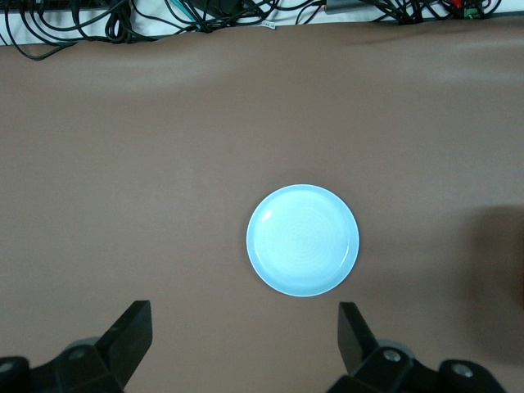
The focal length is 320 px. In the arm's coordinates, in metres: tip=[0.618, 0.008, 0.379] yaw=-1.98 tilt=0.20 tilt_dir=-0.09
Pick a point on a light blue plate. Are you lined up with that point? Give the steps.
Light blue plate: pixel (303, 231)
Where the gripper would land: (274, 259)
Gap right in the picture ~ 0.050 m
Gap up in the picture ~ 0.046 m
Picture right, in the arm's axes = (cos(yaw), sin(yaw)) = (cos(-1.98), sin(-1.98)) = (-0.398, -0.917)
Picture up, in the arm's axes = (-sin(yaw), cos(yaw)) = (0.917, -0.398)
Move = gap right * picture right + gap up * picture up = 0.050 * (-0.398, -0.917) + 0.046 * (0.917, -0.398) = (0.022, -0.064) m
Goal = tip + move = (0.618, 0.008) + (0.022, -0.064) = (0.640, -0.056) m
Distance to move = sqrt(0.022**2 + (-0.064)**2) = 0.068 m
Lined up (within 0.02 m)? 0.068 >= 0.02, so no
